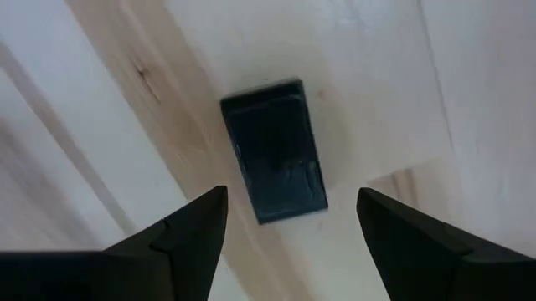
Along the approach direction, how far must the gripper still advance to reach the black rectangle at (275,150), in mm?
13 mm.

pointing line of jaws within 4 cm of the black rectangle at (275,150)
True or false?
True.

